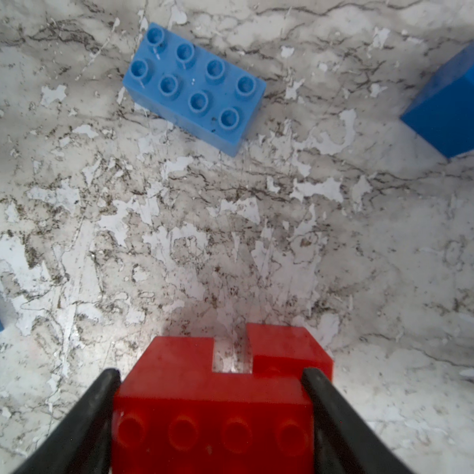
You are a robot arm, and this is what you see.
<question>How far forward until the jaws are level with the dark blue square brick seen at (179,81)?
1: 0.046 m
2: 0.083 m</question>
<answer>2</answer>
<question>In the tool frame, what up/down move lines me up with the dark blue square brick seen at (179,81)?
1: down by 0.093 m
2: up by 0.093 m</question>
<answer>2</answer>
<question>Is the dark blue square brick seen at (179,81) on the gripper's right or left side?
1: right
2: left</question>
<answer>2</answer>
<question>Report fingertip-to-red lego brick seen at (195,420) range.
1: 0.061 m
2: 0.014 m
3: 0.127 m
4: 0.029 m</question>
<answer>4</answer>
